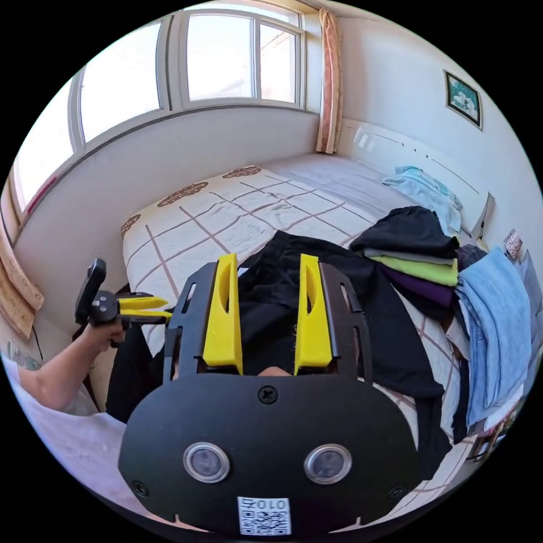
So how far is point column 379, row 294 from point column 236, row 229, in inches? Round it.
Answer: 20
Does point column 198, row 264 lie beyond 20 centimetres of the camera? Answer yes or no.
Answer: yes
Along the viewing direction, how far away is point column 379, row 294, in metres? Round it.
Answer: 0.38
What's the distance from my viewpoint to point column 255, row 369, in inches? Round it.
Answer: 11
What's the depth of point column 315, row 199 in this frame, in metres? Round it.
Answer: 0.70
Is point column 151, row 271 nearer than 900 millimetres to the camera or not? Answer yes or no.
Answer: yes
